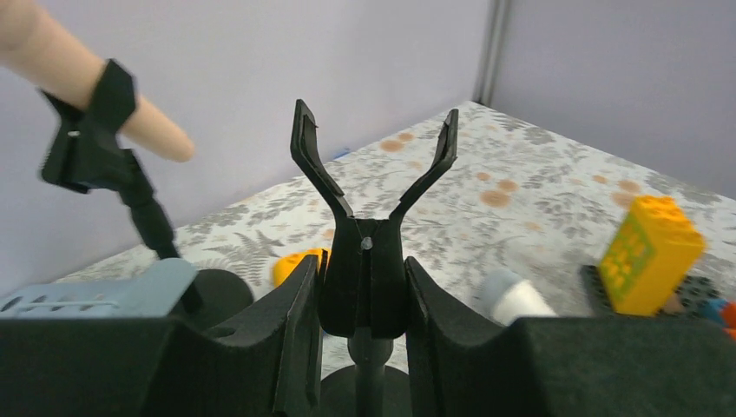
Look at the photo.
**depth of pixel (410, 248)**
44.7 centimeters

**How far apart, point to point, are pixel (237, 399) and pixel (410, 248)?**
39.8 centimeters

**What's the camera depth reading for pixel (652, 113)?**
59.8 centimeters

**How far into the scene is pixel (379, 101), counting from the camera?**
62.6 centimeters

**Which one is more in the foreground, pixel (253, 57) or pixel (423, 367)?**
pixel (423, 367)

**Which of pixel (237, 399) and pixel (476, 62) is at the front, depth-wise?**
pixel (237, 399)

